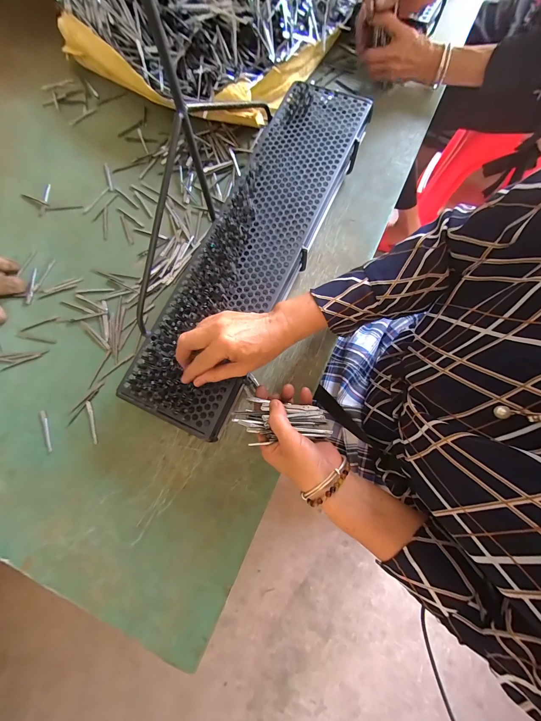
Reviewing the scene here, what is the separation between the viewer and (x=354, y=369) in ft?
1.571

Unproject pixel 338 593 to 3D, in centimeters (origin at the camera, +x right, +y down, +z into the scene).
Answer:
(22.1, 75.3, 92.3)

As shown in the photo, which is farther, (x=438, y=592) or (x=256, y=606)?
(x=256, y=606)

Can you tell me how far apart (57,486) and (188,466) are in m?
0.193

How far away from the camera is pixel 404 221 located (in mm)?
1089

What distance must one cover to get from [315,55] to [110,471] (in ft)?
2.812

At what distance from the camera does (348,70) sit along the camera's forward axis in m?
0.603

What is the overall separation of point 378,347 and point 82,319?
51.0cm

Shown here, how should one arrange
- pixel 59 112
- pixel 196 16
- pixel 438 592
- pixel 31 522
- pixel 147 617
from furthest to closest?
pixel 59 112 > pixel 196 16 > pixel 31 522 > pixel 147 617 > pixel 438 592

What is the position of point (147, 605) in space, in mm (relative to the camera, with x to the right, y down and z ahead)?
(-160, 320, 373)

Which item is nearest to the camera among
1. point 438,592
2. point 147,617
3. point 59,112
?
point 438,592

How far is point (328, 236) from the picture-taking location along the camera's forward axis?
1.665 ft

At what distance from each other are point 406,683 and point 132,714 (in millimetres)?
869

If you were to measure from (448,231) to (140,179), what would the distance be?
21.45 inches

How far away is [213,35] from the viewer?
1.705 feet

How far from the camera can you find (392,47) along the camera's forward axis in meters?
0.516

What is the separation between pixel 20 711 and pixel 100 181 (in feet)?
4.834

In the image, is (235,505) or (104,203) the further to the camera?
(104,203)

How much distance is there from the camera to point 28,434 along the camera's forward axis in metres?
0.435

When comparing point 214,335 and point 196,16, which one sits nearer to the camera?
point 214,335

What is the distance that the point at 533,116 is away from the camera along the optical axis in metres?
0.678

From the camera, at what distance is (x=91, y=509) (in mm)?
410

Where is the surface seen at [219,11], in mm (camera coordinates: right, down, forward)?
(-90, -622, 509)
